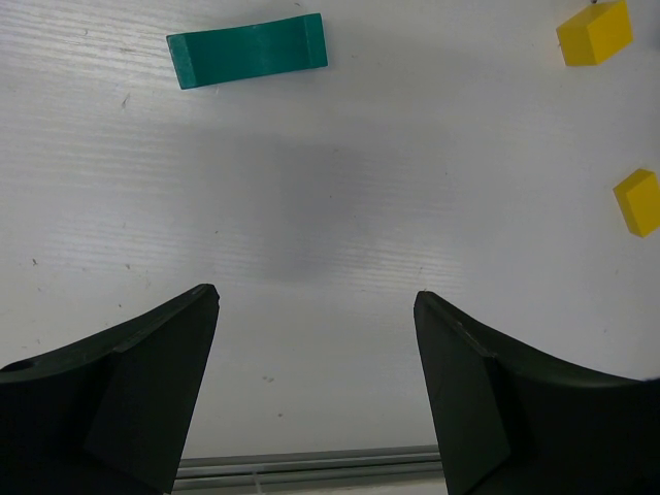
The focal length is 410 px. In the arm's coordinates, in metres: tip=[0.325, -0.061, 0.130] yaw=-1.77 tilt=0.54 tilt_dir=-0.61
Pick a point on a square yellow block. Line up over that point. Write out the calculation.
Square yellow block: at (599, 31)
Spot straight below the gripper: (277, 207)
Gap right in the image ≈ 0.187 m
Gap up in the image ≈ 0.102 m
Image right, in the arm's axes = (cos(yaw), sin(yaw)) = (cos(-1.77), sin(-1.77)) = (-0.198, -0.980)
Image up, in the arm's axes = (-sin(yaw), cos(yaw)) = (0.980, -0.198)
Move = gap right × image right + gap up × image up = 0.187 × (-0.198, -0.980) + 0.102 × (0.980, -0.198) = (0.063, -0.203) m
New position = tip + move = (0.325, -0.061) + (0.063, -0.203) = (0.388, -0.264) m
Length of the move = √(0.063² + (-0.203)²) = 0.213 m
Lined up already (within 0.02 m)? 0.213 ≥ 0.02, so no
